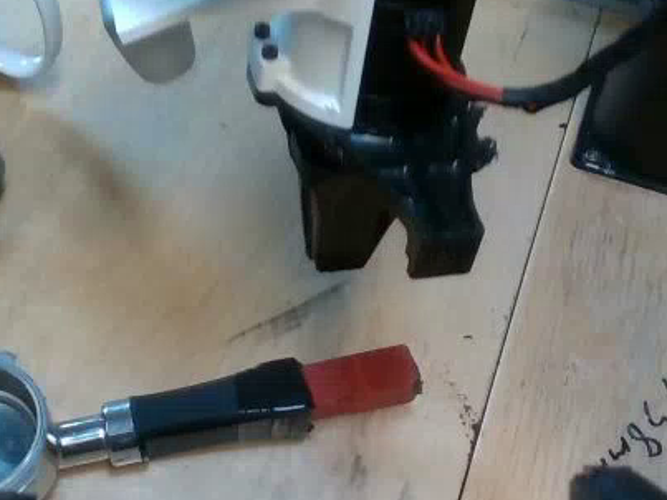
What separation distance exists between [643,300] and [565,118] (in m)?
0.121

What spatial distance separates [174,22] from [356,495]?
202mm

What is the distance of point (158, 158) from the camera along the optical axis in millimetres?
505

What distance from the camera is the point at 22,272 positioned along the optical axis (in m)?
0.452

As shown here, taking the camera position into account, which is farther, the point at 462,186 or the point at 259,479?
the point at 259,479

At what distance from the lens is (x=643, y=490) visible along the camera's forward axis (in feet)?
0.354

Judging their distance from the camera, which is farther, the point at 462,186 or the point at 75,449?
the point at 75,449

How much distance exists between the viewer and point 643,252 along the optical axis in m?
0.499

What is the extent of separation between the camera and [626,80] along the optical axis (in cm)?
49.8

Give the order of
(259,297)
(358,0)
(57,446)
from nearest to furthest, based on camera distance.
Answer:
(358,0) → (57,446) → (259,297)

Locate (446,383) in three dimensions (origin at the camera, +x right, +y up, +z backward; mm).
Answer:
(49, -58, -438)

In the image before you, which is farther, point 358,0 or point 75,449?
point 75,449

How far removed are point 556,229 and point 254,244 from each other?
5.90 inches

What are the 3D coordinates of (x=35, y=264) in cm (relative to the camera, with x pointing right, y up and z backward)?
(-13.6, -0.6, -45.5)

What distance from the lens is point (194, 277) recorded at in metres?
0.460

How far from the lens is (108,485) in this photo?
39.0 cm

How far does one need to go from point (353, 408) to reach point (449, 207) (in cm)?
12.9

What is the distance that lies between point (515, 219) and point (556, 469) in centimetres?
13.7

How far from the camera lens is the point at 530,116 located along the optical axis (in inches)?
21.66

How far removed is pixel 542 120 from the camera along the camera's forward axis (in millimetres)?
551

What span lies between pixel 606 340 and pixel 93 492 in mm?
237

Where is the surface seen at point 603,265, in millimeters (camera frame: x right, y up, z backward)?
(129, -8, -491)

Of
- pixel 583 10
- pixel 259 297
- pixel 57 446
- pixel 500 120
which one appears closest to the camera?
pixel 57 446
